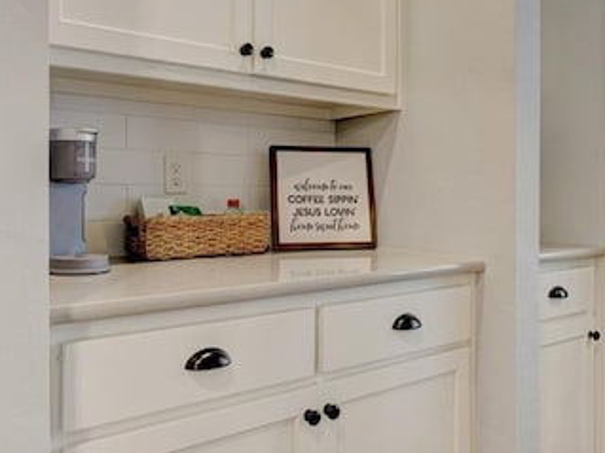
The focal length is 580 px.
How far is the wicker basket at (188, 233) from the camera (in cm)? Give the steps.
Edges: (124, 238), (271, 233)
Real span: about 40.0 cm
Span in pixels = sqrt((271 - 124)^2 + (238 - 233)^2) = 147 px
Distance from the camera = focal length * real span / span in pixels = 580 * 40.0 / 147 = 157.8 cm
